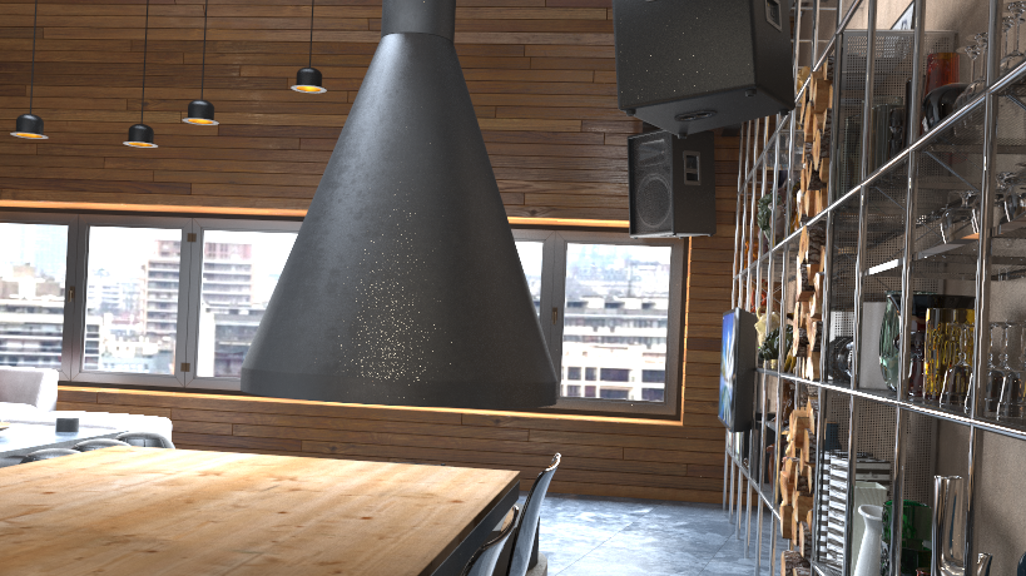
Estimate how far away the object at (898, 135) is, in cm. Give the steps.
Edges: (895, 106), (895, 157)
Real size ≈ 14.2 cm
Size in pixels = 157 - 106 = 51 px
Focal length ≈ 1110 px
Distance = focal length * real size / size in pixels = 1110 * 14.2 / 51 = 309.1 cm
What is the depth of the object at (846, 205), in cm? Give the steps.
Edges: (798, 208), (895, 202)
Real size ≈ 35.5 cm
Size in pixels = sqrt((895 - 798)^2 + (208 - 202)^2) = 97 px
Distance = focal length * real size / size in pixels = 1110 * 35.5 / 97 = 406.2 cm
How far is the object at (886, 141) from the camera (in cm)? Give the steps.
Edges: (878, 104), (876, 171)
Real size ≈ 19.4 cm
Size in pixels = sqrt((878 - 876)^2 + (171 - 104)^2) = 67 px
Distance = focal length * real size / size in pixels = 1110 * 19.4 / 67 = 321.4 cm
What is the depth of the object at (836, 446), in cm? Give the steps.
Edges: (802, 454), (893, 451)
Real size ≈ 29.7 cm
Size in pixels = sqrt((893 - 802)^2 + (454 - 451)^2) = 91 px
Distance = focal length * real size / size in pixels = 1110 * 29.7 / 91 = 362.3 cm
